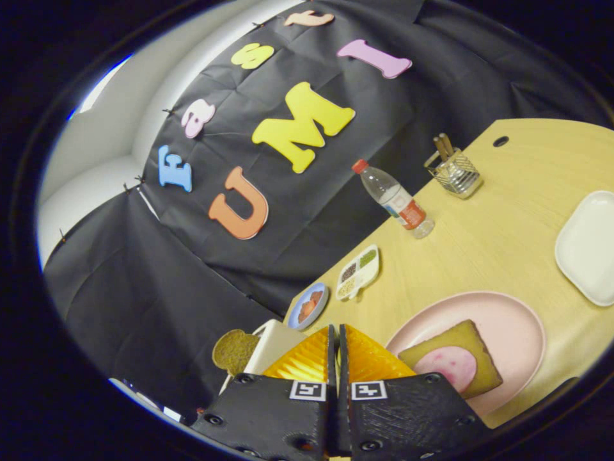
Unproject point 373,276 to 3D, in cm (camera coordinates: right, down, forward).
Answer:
(15.4, 12.4, 45.6)

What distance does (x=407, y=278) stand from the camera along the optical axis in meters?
0.357

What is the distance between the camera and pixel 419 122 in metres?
0.584

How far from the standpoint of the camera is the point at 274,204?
2.914 ft

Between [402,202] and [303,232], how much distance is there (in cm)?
56.5

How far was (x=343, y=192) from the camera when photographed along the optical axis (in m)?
0.785

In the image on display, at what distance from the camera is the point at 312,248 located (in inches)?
36.06

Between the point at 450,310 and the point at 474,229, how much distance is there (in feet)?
0.600

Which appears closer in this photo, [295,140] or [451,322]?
[451,322]

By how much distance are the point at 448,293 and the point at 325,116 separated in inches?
30.58

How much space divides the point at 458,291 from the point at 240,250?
947 millimetres

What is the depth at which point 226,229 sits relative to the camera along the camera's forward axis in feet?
3.257

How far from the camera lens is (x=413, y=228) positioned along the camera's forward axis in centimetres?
39.4

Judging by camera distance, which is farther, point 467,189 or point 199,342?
point 199,342

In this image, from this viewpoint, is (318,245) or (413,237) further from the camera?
(318,245)

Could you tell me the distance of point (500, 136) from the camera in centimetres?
32.3

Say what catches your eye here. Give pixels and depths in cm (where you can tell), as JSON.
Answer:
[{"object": "tabletop", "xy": [506, 244], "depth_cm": 18.7}, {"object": "pink plate", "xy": [516, 320]}, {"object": "bare white tray", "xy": [602, 246]}, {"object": "white toaster", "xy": [272, 342], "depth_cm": 25.6}]

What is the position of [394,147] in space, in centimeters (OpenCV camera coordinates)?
(31.0, -35.9, 65.9)
